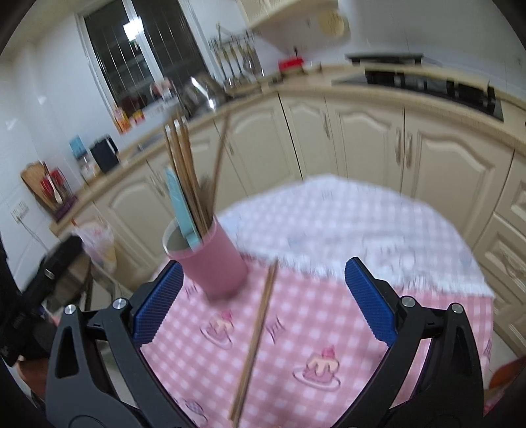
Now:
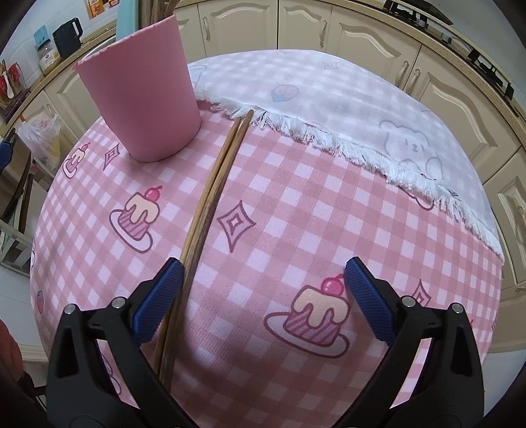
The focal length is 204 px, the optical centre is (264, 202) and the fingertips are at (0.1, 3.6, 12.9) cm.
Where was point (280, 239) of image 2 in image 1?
[299, 333]
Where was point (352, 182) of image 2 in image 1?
[339, 294]
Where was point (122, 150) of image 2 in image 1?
[199, 289]
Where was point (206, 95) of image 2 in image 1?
[246, 250]
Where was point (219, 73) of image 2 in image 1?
[251, 224]
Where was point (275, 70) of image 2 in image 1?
[288, 214]
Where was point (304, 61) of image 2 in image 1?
[308, 196]
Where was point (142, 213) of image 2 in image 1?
[222, 327]
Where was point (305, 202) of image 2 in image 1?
[312, 312]
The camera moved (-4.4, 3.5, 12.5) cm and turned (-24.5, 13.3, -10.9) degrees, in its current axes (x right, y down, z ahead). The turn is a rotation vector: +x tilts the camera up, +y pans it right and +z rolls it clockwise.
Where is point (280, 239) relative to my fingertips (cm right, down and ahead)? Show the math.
Same point in image 1: (299, 333)
Lens distortion: too large to triangulate
Estimated depth ≈ 12.7 cm
Right of the camera = (x − centre x) × depth ÷ focal length = (280 − 264) × 12.7 ÷ 204 = 1.0 cm
Down from the camera = (y − centre y) × depth ÷ focal length = (239 − 202) × 12.7 ÷ 204 = 2.3 cm
From the fingertips = (right, down, depth) − fingertips = (1.0, 2.3, 12.7) − (0.1, 3.6, 12.9) = (0.9, -1.3, -0.2) cm
Would the fingertips close on that exact spot? maybe
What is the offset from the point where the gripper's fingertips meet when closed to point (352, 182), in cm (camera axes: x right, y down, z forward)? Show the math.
Same point in image 1: (339, 294)
Lens distortion: large, but it mostly cancels out here
Corrected for the turn = (339, 294) rotated by (24.5, -13.3, 10.9) degrees = (276, 206)
Parallax in x = 276 − 352 = -76 px
Pixels from centre = 276 − 264 = 12 px
Depth = (focal length × move right − pixels from centre × move ahead) ÷ parallax = (204 × (-4.4) − 12 × 12.5) ÷ (-76) = (-897.6 − 150) ÷ (-76) = -1047.6 ÷ (-76) = 13.8 cm
Right of the camera ≈ 6.4 cm
Down from the camera ≈ -1.5 cm
From the fingertips = (right, down, depth) − fingertips = (6.4, -1.5, 13.8) − (0.1, 3.6, 12.9) = (6.3, -5.1, 0.9) cm
Would the fingertips close on that exact spot? no
